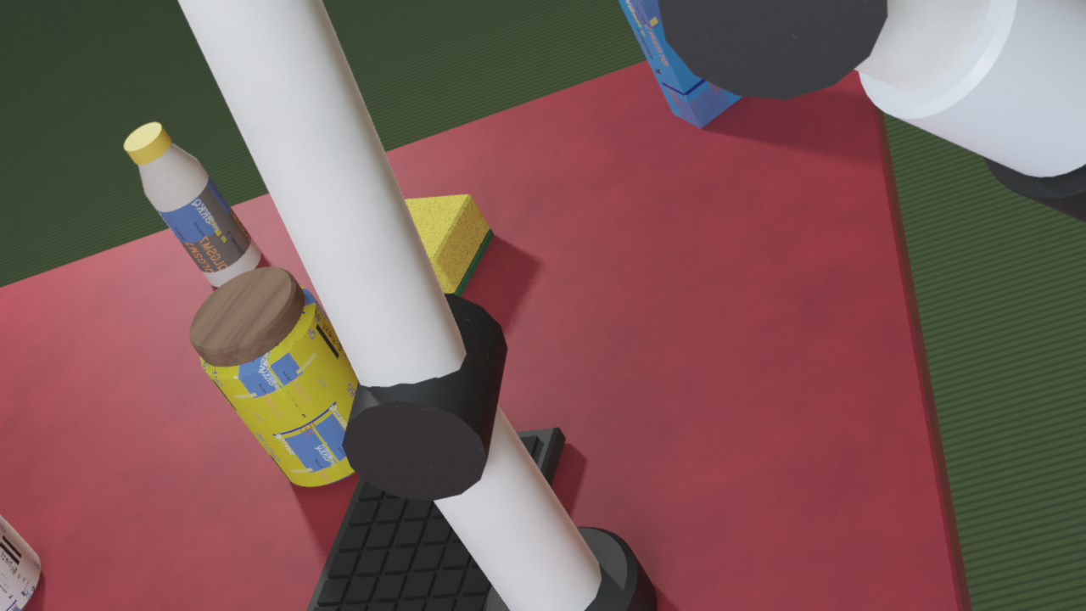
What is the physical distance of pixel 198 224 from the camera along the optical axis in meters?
1.331

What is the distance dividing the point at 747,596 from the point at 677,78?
1.352ft

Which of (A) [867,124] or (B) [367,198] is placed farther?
(A) [867,124]

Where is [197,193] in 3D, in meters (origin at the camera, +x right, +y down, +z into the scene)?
(-0.245, -0.080, 1.321)

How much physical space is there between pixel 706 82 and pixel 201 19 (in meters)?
0.587

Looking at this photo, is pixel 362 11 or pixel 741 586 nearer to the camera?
pixel 741 586

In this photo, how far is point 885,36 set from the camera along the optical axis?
571 millimetres

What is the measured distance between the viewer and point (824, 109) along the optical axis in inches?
47.73

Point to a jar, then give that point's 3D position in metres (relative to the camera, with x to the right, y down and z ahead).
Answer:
[280, 371], at (-0.153, 0.038, 1.085)

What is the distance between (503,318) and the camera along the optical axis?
119.6cm

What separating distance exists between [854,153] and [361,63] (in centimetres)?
222.1

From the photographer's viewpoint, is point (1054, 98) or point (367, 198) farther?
point (367, 198)

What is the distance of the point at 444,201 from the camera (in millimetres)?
1252

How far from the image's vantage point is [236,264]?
4.452 ft

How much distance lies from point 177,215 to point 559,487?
413mm

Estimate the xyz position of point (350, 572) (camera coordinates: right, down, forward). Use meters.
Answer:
(-0.109, 0.151, 1.057)

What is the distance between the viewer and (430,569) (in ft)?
3.388

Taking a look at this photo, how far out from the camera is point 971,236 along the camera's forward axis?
90.61 inches
